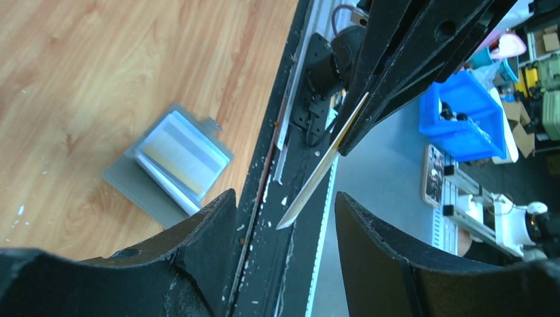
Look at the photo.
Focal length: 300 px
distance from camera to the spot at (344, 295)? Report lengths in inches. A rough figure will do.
~19 inches.
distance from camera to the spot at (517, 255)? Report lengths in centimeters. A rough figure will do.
~87 centimeters.
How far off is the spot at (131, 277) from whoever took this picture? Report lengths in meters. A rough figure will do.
~0.05 meters.
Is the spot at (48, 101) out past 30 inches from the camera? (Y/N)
N.
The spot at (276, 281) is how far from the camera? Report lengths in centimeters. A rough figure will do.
~42 centimeters.
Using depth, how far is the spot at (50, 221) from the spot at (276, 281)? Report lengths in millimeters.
~276 millimeters.
